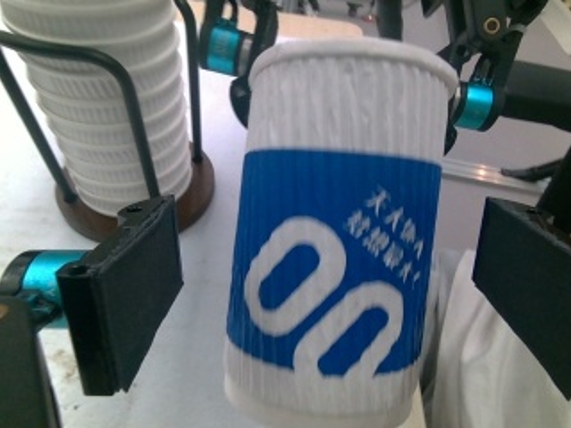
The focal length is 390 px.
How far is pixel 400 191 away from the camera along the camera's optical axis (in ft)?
0.27

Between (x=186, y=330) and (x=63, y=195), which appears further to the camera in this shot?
(x=63, y=195)

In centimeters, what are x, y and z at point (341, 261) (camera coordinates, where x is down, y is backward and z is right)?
(1.0, -8.2, 1.2)

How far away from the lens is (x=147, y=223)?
0.09 meters

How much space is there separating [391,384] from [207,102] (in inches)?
12.90

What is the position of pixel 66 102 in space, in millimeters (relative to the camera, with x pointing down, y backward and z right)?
(-55, -192, -108)

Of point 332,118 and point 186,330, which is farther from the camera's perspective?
point 186,330

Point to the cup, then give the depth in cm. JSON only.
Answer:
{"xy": [334, 259], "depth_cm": 8.2}

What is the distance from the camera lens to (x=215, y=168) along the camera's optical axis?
12.21 inches

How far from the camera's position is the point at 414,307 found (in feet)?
0.29

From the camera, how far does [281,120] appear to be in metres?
0.09

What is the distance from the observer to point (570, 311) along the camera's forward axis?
71mm

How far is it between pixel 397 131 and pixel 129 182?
19.2cm

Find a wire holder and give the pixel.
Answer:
(136, 109)

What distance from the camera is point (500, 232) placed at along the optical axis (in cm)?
9.2

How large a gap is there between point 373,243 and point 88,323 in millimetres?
57

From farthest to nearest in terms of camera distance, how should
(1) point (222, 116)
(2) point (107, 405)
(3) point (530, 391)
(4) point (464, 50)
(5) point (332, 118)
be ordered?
(1) point (222, 116)
(3) point (530, 391)
(2) point (107, 405)
(4) point (464, 50)
(5) point (332, 118)

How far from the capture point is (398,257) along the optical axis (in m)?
0.09
